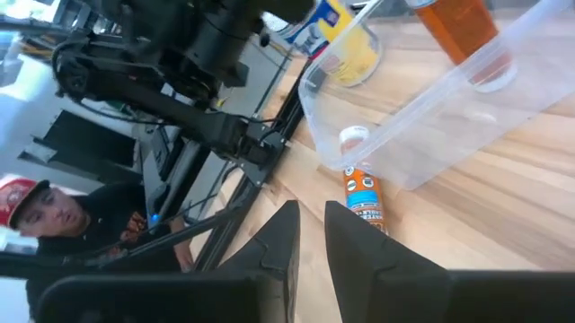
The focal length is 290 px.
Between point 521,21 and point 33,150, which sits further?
point 33,150

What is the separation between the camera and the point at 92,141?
460.4 centimetres

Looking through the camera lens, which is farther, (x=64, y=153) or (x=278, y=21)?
(x=64, y=153)

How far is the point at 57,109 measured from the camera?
13.994 feet

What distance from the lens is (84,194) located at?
1084mm

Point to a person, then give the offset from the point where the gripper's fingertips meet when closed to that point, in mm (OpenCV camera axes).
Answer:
[36, 215], offset (-832, 157, 844)

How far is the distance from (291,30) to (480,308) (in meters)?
0.470

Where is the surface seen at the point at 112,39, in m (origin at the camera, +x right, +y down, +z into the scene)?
(-0.228, -0.165, 0.383)

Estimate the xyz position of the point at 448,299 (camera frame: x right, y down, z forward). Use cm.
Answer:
(2.2, 1.8, 3.9)

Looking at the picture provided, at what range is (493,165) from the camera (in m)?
0.323

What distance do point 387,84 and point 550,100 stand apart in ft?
0.740

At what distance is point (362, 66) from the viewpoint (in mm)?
509

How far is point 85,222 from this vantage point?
1043mm

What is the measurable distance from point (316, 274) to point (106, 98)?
438 millimetres

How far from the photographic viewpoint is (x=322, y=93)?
41.8cm

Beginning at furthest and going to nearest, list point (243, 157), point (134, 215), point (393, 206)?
point (134, 215)
point (243, 157)
point (393, 206)

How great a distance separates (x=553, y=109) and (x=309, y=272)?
37.4 cm

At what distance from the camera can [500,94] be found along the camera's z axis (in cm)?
26.9
